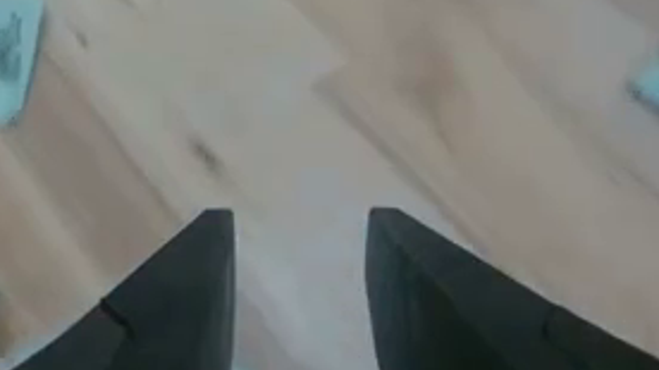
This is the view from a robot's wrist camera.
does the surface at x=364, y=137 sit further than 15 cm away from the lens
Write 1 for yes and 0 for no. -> 1
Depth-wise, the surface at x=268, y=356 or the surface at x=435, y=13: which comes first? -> The surface at x=268, y=356 is in front.
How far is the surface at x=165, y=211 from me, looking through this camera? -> Depth: 28.6 cm.
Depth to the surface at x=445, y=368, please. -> I'd say 8.1 cm.
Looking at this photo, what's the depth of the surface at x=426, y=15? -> 33.7 cm or so.
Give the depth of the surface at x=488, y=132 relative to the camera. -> I'd say 31.7 cm.
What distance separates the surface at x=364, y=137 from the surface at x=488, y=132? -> That's roughly 4.9 cm.
